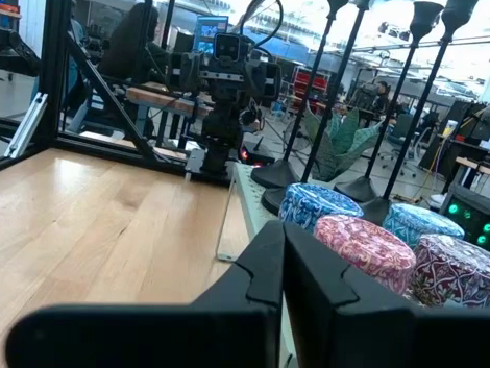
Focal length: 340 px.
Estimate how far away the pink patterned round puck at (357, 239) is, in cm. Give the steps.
Physical span ≈ 5.6 cm
Endpoints: (322, 217), (411, 274)
Span in the image = √((411 − 322)² + (274 − 217)²) = 106 px
Depth = focal length × physical span / span in the image = 340 × 5.6 / 106 = 18.0 cm
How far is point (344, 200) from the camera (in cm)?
26.6
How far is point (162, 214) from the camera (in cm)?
54.7
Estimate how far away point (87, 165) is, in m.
0.661
